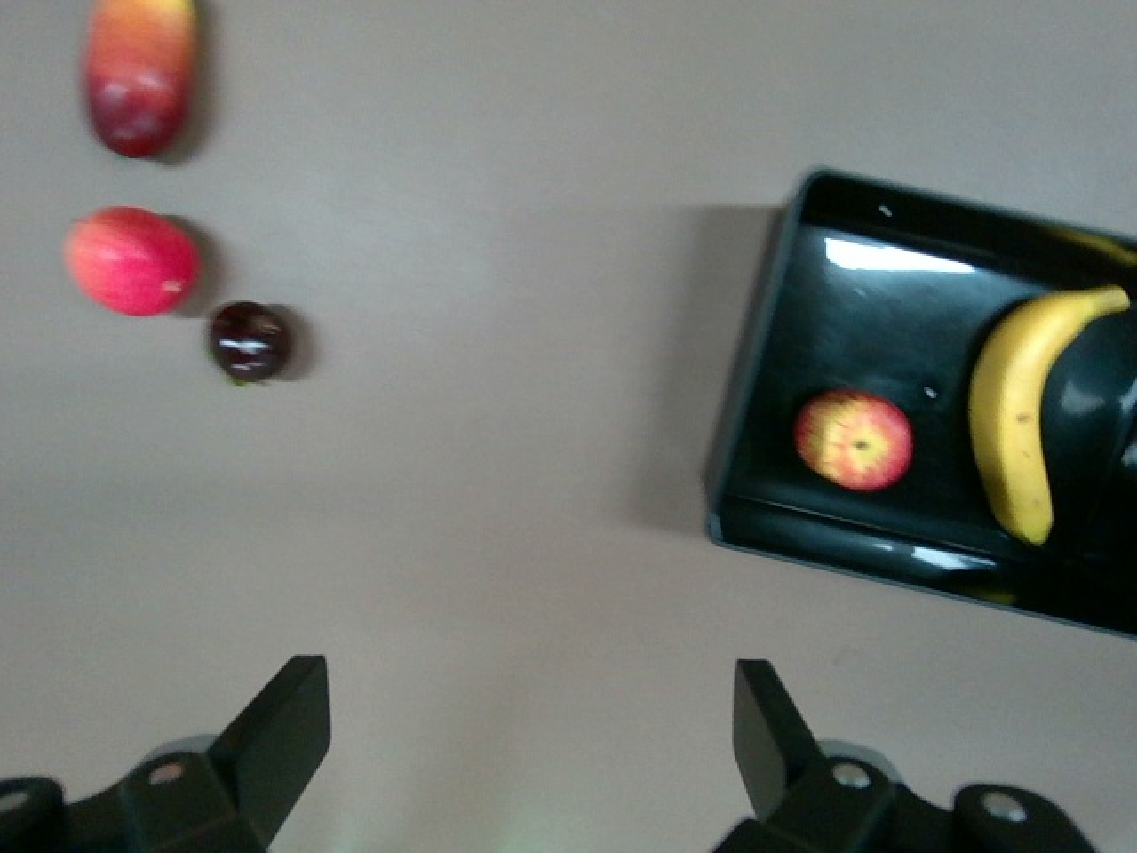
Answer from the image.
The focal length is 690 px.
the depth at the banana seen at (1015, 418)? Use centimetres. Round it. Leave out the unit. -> 48
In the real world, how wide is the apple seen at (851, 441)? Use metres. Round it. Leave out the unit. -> 0.08
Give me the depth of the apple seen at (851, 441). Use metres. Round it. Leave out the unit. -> 0.47
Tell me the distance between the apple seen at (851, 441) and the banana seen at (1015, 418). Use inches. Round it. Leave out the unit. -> 5
